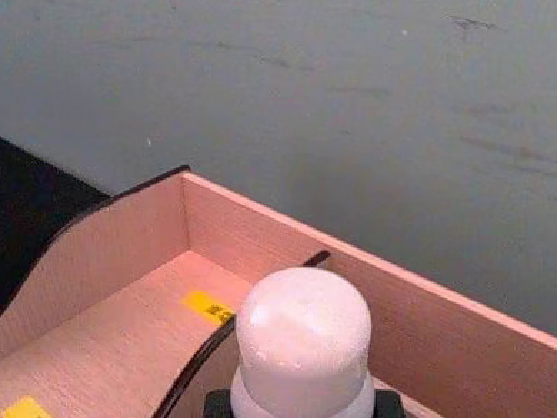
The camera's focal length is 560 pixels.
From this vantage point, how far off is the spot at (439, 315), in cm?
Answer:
23.9 centimetres.
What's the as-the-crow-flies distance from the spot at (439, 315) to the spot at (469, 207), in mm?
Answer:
104 millimetres.
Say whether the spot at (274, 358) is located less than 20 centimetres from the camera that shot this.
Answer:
Yes.
